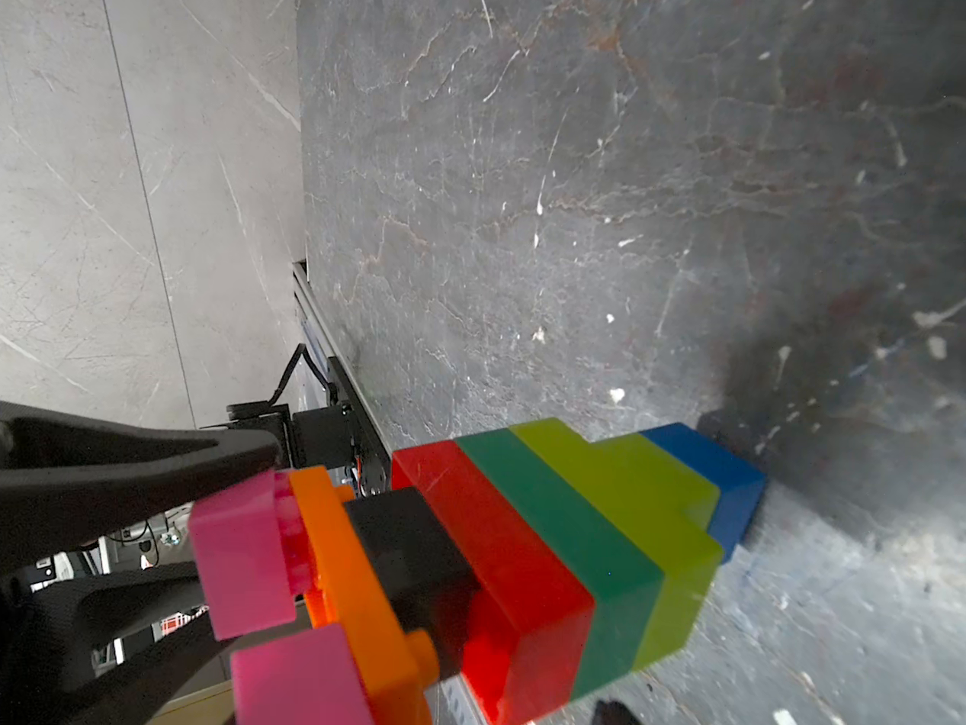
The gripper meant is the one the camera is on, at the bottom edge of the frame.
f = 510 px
TCP centering move for the red block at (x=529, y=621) - Right by 2 cm and up by 1 cm
